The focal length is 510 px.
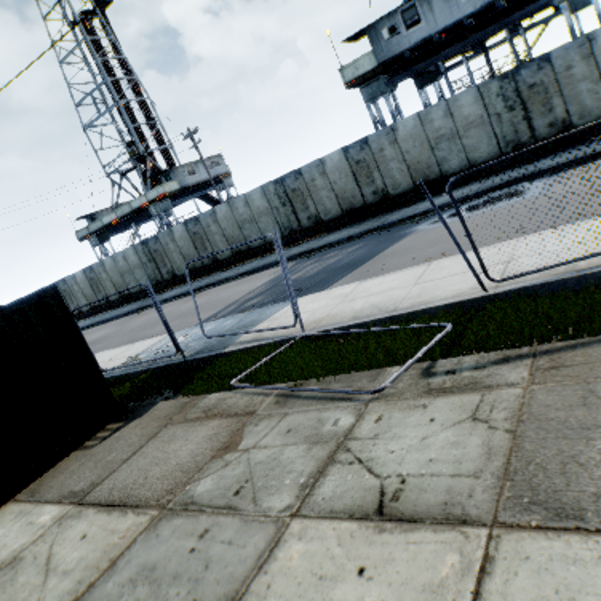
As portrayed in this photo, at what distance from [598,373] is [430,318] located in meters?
3.63

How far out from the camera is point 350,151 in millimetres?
22723

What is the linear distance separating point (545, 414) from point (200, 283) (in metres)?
23.9

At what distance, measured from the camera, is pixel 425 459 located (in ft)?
16.4

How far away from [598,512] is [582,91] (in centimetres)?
1841

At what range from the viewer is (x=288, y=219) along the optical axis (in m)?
25.7

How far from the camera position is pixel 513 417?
507 cm

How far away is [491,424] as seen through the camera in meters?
5.11

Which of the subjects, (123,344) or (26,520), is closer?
(26,520)

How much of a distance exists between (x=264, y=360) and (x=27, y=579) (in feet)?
16.6

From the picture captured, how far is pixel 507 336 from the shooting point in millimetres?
6905

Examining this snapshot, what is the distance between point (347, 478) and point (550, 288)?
4679 millimetres

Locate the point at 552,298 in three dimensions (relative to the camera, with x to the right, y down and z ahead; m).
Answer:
(3.62, -0.05, 7.58)

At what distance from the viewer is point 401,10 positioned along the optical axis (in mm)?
22703

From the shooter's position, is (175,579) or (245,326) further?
(245,326)

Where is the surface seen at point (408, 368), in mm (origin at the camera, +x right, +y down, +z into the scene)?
(1427, 899, 6985)

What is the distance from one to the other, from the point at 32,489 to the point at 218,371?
3.87m

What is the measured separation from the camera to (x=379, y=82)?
25734 mm

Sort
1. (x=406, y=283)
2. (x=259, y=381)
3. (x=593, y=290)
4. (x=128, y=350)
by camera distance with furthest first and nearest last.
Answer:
(x=128, y=350) > (x=406, y=283) > (x=259, y=381) > (x=593, y=290)

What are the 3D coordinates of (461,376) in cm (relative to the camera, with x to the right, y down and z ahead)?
(190, 89, 624)

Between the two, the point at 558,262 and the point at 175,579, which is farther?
the point at 558,262

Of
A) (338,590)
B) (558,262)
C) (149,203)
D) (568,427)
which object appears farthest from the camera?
(149,203)

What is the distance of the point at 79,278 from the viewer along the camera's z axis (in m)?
36.1
